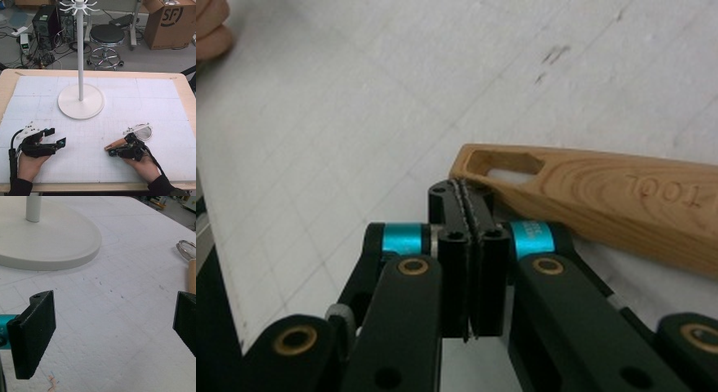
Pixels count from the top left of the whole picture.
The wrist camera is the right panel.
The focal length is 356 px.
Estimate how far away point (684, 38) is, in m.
0.10
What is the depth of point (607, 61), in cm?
10.6
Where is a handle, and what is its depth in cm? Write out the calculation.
Pixel: (629, 203)
Edge pixels: (604, 242), (630, 155)
Apparent size = sqrt((630 - 604)**2 + (242 - 155)**2) = 91 px
Physical size ~ 2.2 cm
Depth = focal length * physical size / apparent size = 356 * 2.2 / 91 = 8.6 cm
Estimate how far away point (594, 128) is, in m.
0.10
